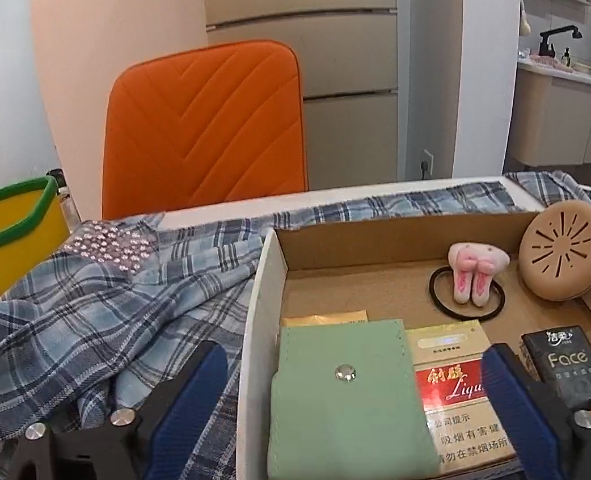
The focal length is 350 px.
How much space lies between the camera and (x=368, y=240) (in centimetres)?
25.8

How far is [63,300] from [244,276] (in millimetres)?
153

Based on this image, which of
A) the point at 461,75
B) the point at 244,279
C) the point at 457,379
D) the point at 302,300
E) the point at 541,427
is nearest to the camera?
the point at 541,427

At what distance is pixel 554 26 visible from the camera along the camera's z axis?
117.1cm

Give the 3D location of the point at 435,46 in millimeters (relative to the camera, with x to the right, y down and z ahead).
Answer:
(494, -730, 1079)

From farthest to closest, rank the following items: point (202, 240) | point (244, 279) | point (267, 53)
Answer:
point (267, 53) > point (202, 240) > point (244, 279)

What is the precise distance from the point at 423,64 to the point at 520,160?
0.563 metres

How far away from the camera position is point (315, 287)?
257 mm

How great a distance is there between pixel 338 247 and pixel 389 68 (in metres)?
0.820

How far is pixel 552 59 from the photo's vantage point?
3.935 feet

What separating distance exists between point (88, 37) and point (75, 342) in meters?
1.522

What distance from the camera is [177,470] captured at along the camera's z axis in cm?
6.9

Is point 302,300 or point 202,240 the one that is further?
point 202,240

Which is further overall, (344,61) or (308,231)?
(344,61)

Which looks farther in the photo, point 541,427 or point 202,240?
point 202,240

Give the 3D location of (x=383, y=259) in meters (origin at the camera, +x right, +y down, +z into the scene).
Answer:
(0.068, 0.015, 0.264)

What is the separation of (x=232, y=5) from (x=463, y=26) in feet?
2.332

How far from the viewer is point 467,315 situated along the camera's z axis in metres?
0.208

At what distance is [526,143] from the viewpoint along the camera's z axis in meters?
1.145

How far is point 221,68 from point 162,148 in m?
0.144

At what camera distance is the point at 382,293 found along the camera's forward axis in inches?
9.49

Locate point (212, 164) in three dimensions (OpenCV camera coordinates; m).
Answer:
(-0.111, -0.100, 0.449)

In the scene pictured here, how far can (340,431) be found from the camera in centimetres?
13.4
